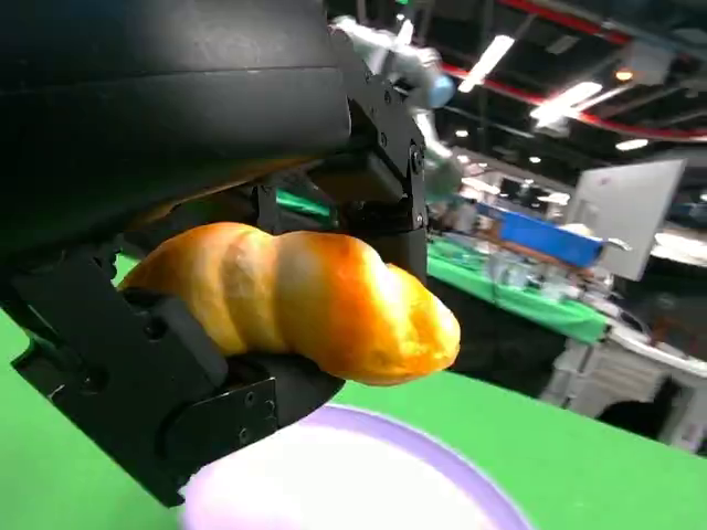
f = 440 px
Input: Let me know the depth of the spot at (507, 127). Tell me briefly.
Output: 565 centimeters or so.
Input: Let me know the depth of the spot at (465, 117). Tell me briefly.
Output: 568 centimeters or so.
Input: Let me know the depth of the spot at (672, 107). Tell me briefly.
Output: 478 centimeters or so.
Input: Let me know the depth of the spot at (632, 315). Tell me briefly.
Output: 124 centimeters or so.
